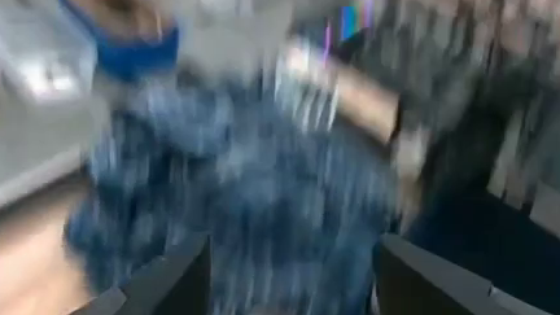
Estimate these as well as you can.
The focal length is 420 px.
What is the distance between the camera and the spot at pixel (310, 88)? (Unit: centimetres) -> 82.4cm or so.
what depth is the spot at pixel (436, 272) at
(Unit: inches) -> Depth: 3.2in.
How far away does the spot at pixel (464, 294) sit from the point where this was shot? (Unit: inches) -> It's 2.8in away.
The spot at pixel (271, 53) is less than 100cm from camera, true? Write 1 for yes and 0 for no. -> 0
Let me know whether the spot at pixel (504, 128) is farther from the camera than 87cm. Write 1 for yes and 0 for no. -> 0
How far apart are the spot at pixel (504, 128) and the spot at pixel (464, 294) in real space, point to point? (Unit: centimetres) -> It comes to 47.3cm.
